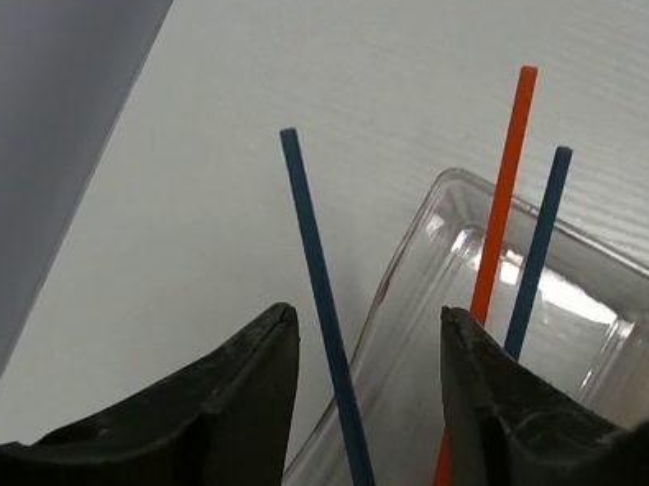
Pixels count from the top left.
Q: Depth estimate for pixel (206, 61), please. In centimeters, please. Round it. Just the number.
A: 27
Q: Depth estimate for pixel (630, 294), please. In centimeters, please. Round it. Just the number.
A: 22
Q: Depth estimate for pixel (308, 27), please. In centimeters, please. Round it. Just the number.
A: 26
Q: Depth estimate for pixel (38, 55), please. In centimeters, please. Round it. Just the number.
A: 27
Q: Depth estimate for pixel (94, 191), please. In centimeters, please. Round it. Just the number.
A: 28
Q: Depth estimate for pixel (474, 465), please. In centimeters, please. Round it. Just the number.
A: 8
